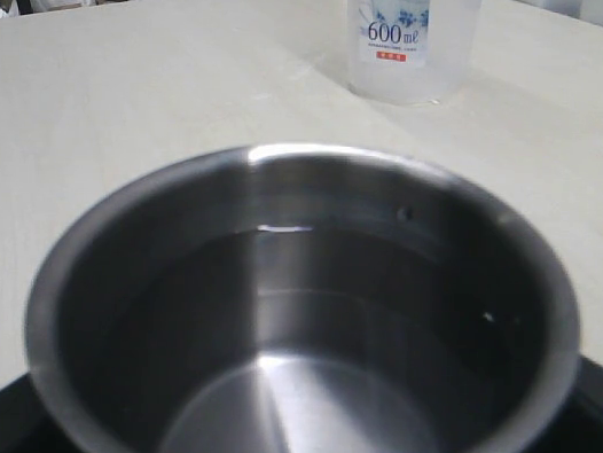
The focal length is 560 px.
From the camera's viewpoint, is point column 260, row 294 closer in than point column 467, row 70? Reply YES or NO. YES.
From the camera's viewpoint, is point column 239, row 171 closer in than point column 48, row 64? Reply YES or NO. YES.
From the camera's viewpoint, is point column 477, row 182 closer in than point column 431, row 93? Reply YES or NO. YES.
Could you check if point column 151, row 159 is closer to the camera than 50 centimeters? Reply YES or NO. YES.
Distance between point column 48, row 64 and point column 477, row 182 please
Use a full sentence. The Euclidean distance from point column 48, row 64 to point column 477, row 182 measures 30.7 centimeters.
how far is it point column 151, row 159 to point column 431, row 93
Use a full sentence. Measured point to point, point column 151, row 159 and point column 431, row 93 are 16.7 centimeters apart.
